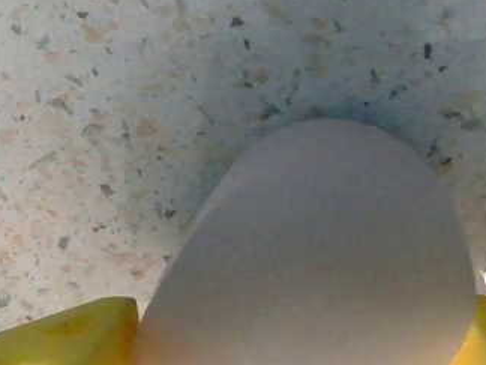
How far does the pale pinkish oval charging case at pixel (311, 298) sit from the gripper fingertips? Reply in plain English. Answer: From the end effector fingertips to the pale pinkish oval charging case at pixel (311, 298) it is 2.5 centimeters.
